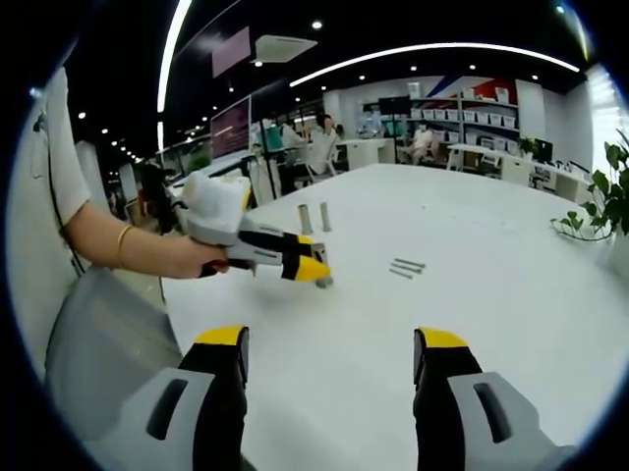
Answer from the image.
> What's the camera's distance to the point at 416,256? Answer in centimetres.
Close to 32.5 centimetres.
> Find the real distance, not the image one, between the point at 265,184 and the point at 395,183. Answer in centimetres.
Straight line: 171.2 centimetres.
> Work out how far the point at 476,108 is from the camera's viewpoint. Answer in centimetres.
I'd estimate 308.2 centimetres.
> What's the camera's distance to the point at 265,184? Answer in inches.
I'd say 83.9 inches.
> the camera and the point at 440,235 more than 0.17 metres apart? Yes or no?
Yes
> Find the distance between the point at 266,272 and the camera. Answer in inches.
About 8.9 inches from the camera.
